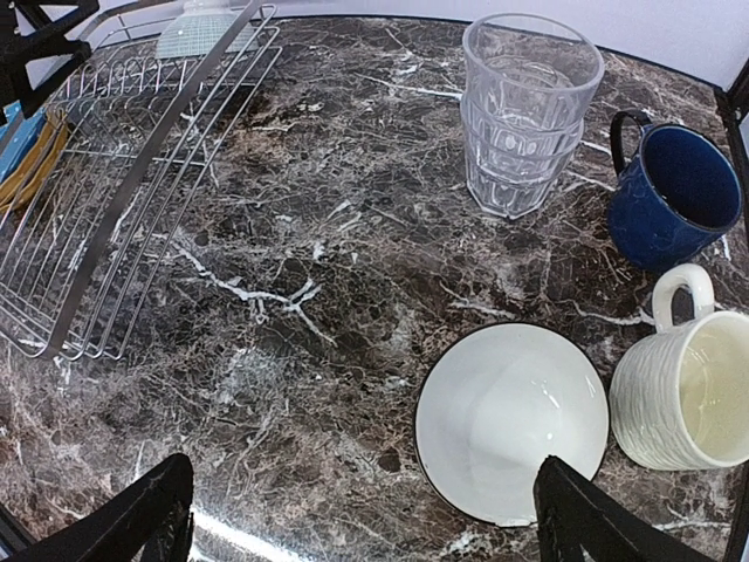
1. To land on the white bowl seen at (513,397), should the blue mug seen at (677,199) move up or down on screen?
Down
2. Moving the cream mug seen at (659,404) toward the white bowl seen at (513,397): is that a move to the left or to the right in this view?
Left
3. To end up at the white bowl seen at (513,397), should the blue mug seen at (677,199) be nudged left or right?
Left
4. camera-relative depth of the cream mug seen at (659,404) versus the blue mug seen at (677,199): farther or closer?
Closer
